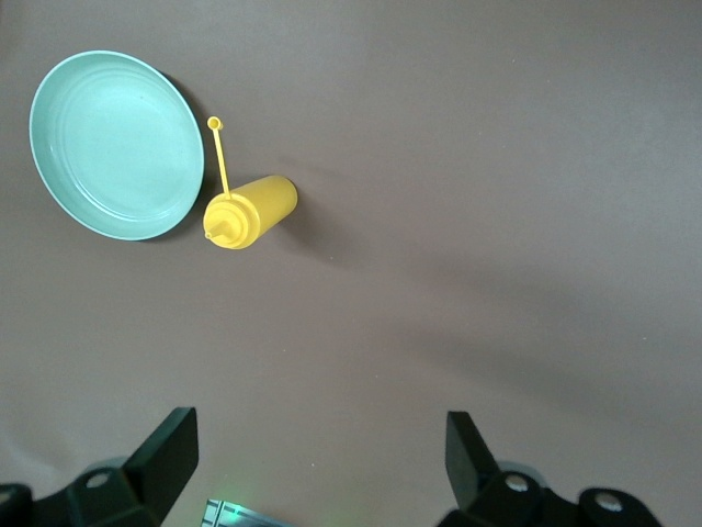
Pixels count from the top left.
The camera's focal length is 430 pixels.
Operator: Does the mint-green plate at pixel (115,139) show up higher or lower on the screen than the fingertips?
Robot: The mint-green plate at pixel (115,139) is higher in the image.
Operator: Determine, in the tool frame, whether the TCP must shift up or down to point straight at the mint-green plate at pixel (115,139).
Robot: It's up.
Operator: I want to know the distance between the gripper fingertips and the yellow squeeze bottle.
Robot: It measures 22.7 cm.
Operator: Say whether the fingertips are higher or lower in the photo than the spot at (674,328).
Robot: The fingertips are lower in the photo.
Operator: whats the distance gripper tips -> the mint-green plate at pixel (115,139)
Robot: roughly 44.1 cm
